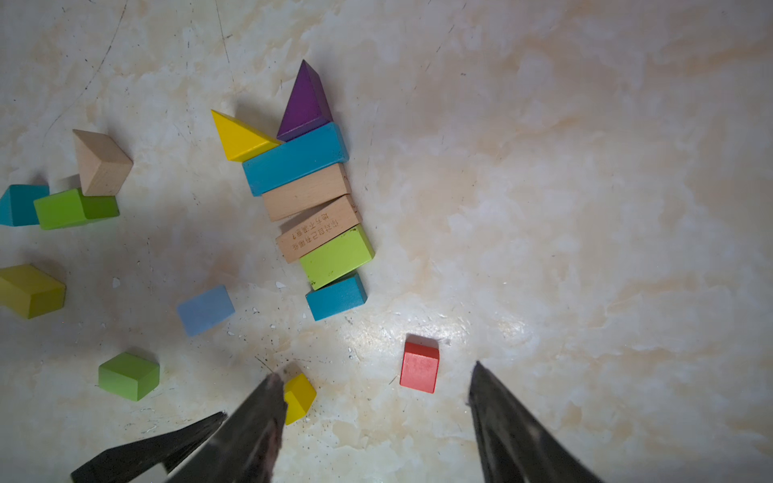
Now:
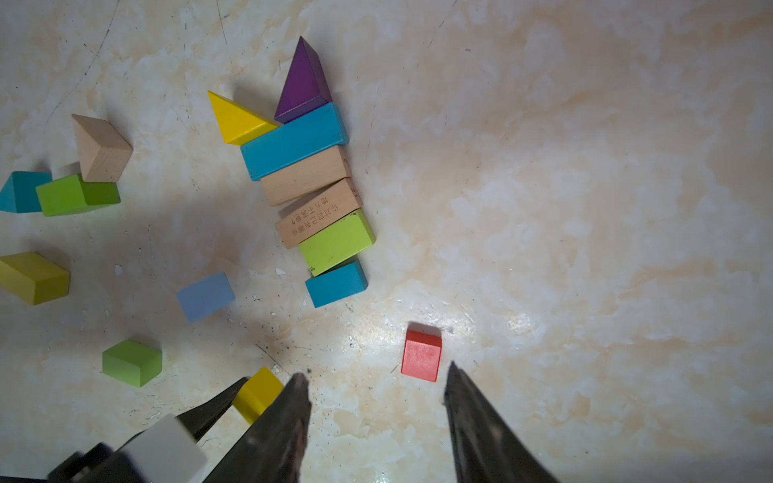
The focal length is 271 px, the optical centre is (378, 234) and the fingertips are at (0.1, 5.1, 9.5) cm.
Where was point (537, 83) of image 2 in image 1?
[528, 107]
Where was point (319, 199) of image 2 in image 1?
[319, 214]
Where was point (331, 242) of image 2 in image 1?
[331, 256]
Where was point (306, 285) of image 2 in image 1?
[306, 299]
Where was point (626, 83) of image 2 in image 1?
[612, 109]
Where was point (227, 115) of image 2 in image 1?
[229, 133]
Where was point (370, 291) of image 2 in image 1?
[369, 304]
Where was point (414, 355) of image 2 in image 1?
[412, 367]
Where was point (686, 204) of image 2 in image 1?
[668, 222]
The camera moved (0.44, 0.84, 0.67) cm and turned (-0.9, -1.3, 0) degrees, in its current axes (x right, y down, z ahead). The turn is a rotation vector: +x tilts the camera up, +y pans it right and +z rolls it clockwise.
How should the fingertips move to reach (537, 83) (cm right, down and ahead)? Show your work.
Same point in image 1: (528, 107)
Lens distortion: small
With the camera's turn undone = (528, 107) rotated by (0.9, 1.3, 0) degrees = (537, 100)
Disparity in y = 100 - 83 = 17 px
Pixels from centre = 100 - 234 = -134 px
Depth = (focal length * move down - pixels from centre * move ahead) / disparity = (271 * 0.84 - (-134) * 0.67) / 17 = (227.64 - (-89.78)) / 17 = 317.42 / 17 = 18.7 cm
Right of the camera: about 11.0 cm
Down from the camera: about -9.7 cm
Offset = (right, down, depth) - fingertips = (11.0, -9.7, 18.7) - (0.1, 5.1, 9.5) = (10.9, -14.8, 9.2) cm
Is that point where the fingertips would close? no
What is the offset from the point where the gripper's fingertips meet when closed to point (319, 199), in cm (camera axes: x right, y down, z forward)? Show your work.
Same point in image 1: (319, 214)
Lens distortion: small
With the camera's turn undone = (319, 214) rotated by (0.9, 1.3, 0) degrees = (325, 210)
Disparity in y = 210 - 199 = 11 px
Pixels from centre = 210 - 234 = -24 px
Depth = (focal length * move down - pixels from centre * move ahead) / disparity = (271 * 0.84 - (-24) * 0.67) / 11 = (227.64 - (-16.08)) / 11 = 243.72 / 11 = 22.2 cm
Right of the camera: about -4.9 cm
Down from the camera: about -2.7 cm
Offset = (right, down, depth) - fingertips = (-4.9, -2.7, 22.2) - (0.1, 5.1, 9.5) = (-5.0, -7.8, 12.7) cm
Is that point where the fingertips would close? no
